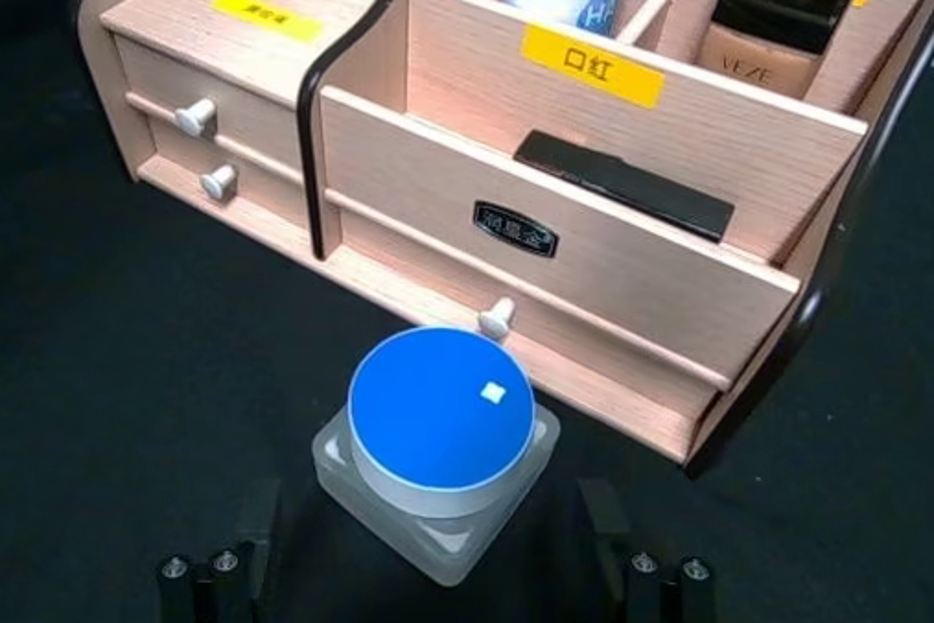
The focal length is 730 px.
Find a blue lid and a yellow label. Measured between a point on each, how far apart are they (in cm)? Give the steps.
Blue lid: at (443, 402), depth ~ 20.9 cm
Yellow label: at (607, 70), depth ~ 24.1 cm
Offset in the image plane ~ 11.9 cm
Depth offset = 24.1 - 20.9 = 3.2 cm
Total distance = sqrt(offset in the image plane**2 + depth offset**2) = sqrt(11.9**2 + 3.2**2) = 12.3 cm
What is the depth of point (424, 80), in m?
0.29
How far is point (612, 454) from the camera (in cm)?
25.4
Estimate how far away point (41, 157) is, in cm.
35.3
